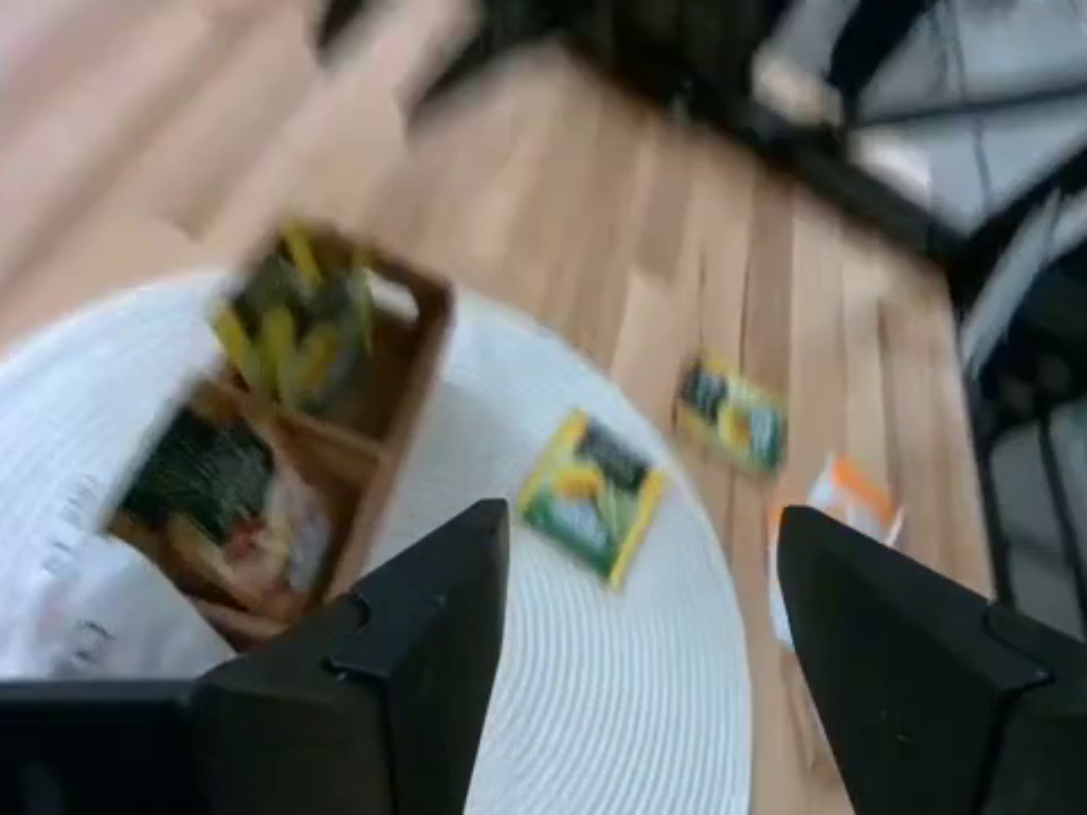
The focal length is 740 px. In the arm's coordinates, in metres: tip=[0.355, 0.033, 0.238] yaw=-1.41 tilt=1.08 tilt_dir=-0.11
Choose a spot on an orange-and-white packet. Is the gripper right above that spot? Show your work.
Orange-and-white packet: at (848, 496)
Going straight down, the gripper lands at: (350, 802)
Offset right in the picture ~ 0.276 m
Offset up in the picture ~ 0.197 m
Picture right, in the arm's axes = (cos(yaw), sin(yaw)) = (cos(-1.41), sin(-1.41)) = (0.160, -0.987)
Picture up, in the arm's axes = (-sin(yaw), cos(yaw)) = (0.987, 0.160)
Move = offset right * picture right + offset up * picture up = 0.276 * (0.160, -0.987) + 0.197 * (0.987, 0.160) = (0.239, -0.241) m
New position = tip + move = (0.355, 0.033) + (0.239, -0.241) = (0.594, -0.208) m
Distance to move = sqrt(0.239**2 + (-0.241)**2) = 0.339 m
Lined up (within 0.02 m)? 0.339 >= 0.02, so no
